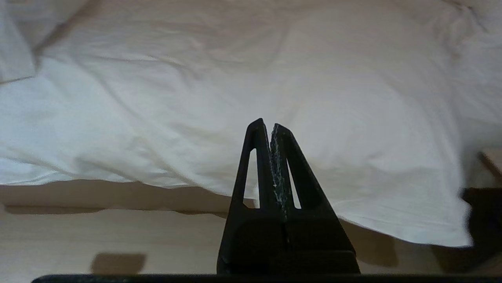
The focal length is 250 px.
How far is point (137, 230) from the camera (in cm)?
93.2
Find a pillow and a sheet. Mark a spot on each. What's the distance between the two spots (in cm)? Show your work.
Pillow: at (16, 58), depth ≈ 54.3 cm
Sheet: at (164, 72), depth ≈ 57.8 cm
Difference in the image plane ≈ 31.0 cm
Depth difference = 57.8 - 54.3 = 3.5 cm
Total distance = √(difference in the image plane² + depth difference²) = √(31.0² + 3.5²) = 31.2 cm
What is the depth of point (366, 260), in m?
0.844
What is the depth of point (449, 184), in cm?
42.2
